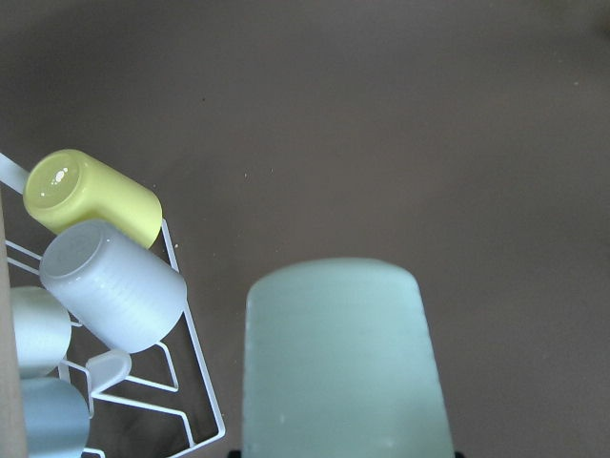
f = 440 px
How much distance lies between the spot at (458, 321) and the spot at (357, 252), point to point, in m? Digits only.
0.111
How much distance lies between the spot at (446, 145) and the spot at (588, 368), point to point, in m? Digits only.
0.244
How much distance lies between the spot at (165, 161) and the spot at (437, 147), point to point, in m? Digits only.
0.304
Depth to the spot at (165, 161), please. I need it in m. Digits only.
0.508
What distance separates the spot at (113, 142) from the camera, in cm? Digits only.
52.9
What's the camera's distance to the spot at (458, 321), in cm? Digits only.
39.4
